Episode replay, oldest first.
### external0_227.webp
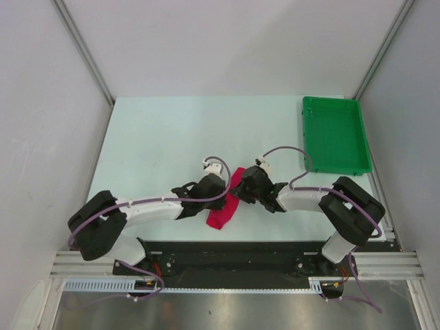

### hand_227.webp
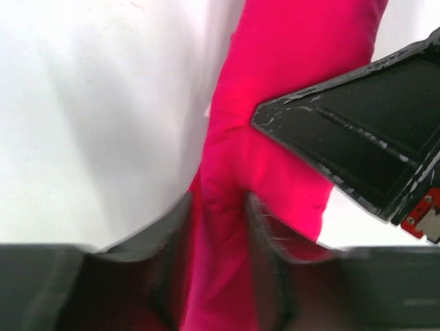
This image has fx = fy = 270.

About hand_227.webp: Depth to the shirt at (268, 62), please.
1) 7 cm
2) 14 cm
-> 2
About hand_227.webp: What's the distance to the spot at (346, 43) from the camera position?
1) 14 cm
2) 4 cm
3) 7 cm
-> 1
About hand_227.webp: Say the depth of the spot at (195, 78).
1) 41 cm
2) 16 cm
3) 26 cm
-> 2
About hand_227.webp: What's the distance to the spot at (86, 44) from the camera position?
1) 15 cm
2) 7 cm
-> 1
